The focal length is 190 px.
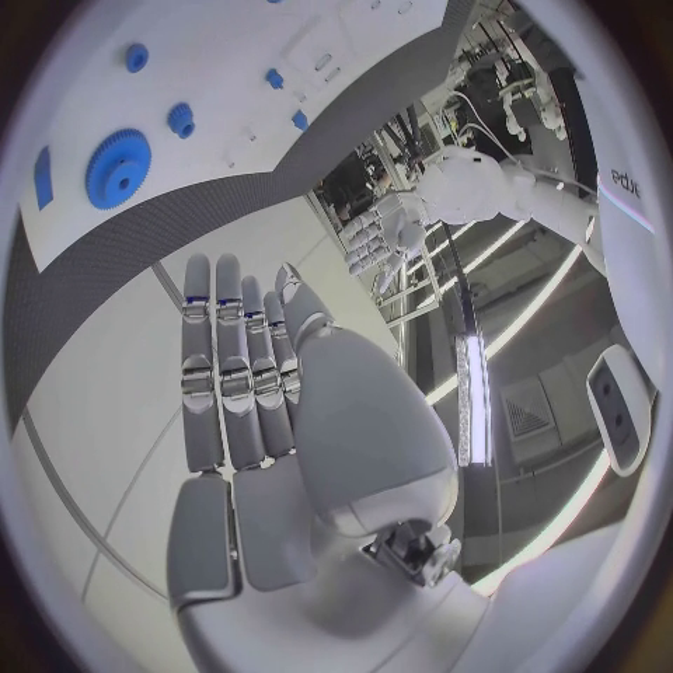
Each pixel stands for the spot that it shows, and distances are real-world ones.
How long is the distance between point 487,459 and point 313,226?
138.6cm

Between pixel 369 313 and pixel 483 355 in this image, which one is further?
pixel 369 313

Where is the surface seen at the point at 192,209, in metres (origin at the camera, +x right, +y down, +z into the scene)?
(-0.212, -0.156, 0.224)

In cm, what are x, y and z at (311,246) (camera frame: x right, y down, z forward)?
(-12.4, -50.0, 126.2)

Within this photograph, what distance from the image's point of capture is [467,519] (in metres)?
1.386

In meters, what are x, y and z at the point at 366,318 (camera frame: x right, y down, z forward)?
(0.271, -0.101, 1.388)

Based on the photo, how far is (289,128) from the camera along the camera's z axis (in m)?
0.231

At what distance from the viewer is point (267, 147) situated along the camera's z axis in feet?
0.782

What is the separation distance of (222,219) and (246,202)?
0.209 feet

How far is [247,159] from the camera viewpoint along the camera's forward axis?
22.9 cm

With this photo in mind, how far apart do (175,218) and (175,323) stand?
25.99 inches

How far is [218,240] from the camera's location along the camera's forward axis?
84.0 centimetres

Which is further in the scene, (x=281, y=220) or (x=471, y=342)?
(x=281, y=220)

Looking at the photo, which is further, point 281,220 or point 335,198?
point 335,198

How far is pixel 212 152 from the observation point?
0.160 metres

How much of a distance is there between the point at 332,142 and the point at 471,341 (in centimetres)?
66.9

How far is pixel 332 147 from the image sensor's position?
0.421 metres

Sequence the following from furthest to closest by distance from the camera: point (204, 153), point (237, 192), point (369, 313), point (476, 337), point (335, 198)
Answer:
point (335, 198), point (369, 313), point (476, 337), point (237, 192), point (204, 153)

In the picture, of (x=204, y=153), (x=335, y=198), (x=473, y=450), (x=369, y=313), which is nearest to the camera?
(x=204, y=153)

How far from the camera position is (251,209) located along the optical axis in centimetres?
42.0

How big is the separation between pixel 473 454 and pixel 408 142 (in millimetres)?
946

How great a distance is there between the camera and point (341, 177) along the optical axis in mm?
1706

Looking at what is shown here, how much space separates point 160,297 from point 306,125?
0.828m
